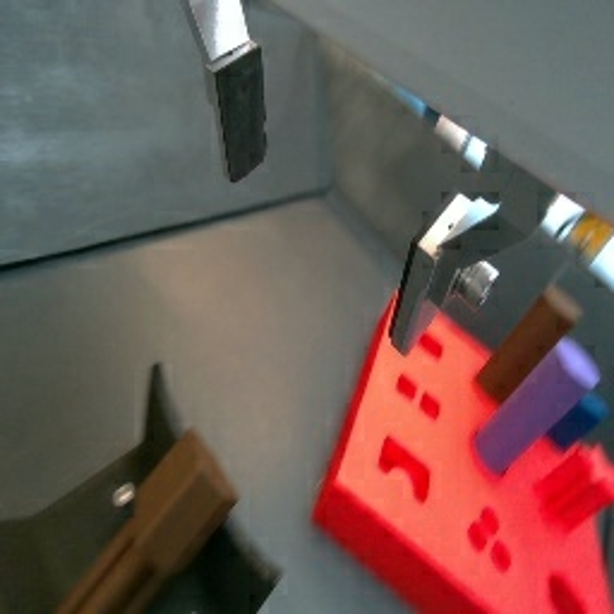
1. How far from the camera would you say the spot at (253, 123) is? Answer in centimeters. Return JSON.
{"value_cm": 15.0}
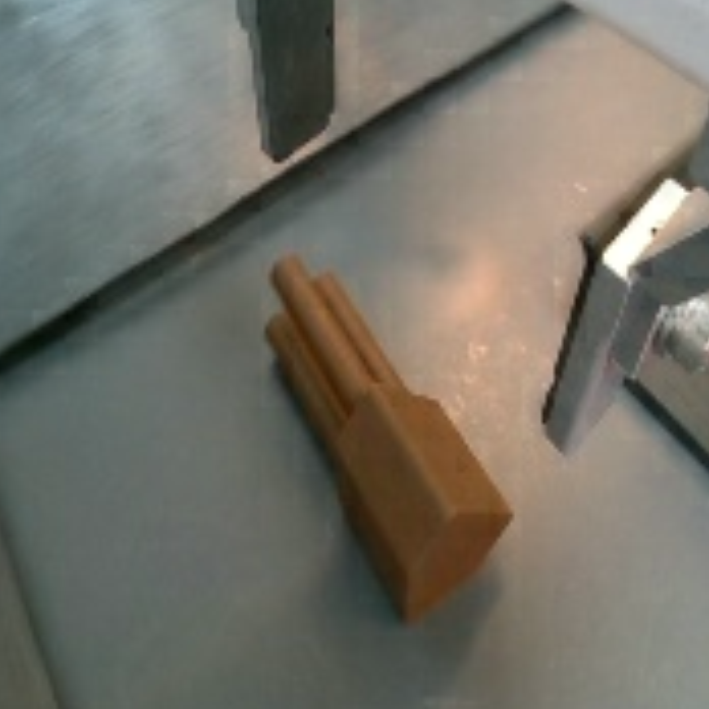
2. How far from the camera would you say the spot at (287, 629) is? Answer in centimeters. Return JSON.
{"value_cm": 19.8}
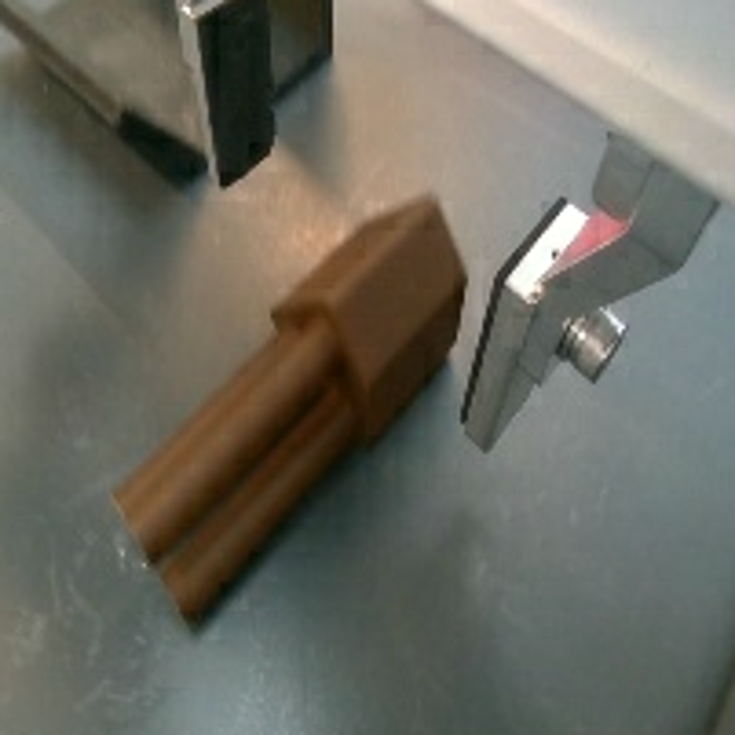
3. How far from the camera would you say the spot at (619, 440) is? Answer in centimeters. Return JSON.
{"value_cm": 17.1}
